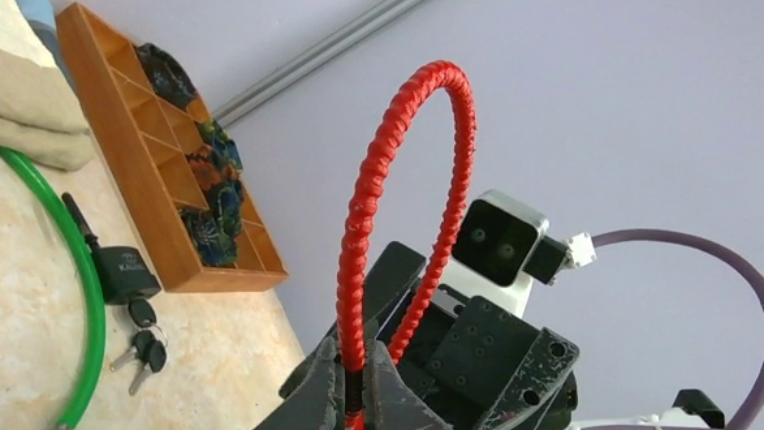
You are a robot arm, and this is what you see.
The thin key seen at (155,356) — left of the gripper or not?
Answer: yep
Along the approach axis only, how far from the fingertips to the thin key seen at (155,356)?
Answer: Around 161mm to go.
